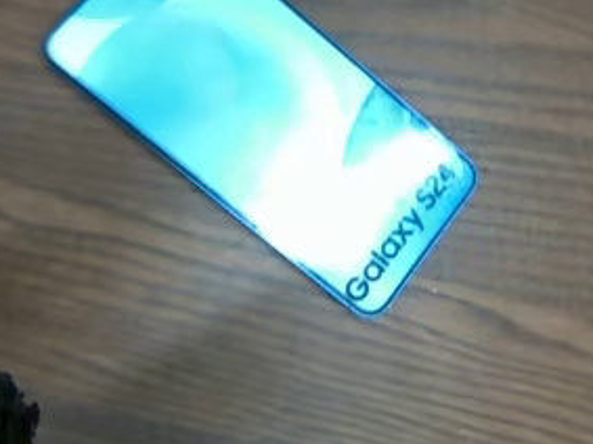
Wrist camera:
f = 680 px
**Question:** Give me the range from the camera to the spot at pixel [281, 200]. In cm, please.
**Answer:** 25.3

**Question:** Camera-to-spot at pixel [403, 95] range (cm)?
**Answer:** 27.2

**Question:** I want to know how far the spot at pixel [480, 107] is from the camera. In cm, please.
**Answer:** 27.8

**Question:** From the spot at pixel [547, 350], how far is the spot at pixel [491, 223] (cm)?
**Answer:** 5.9

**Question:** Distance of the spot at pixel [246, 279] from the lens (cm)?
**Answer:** 26.0

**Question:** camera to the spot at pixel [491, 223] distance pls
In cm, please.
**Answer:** 27.7

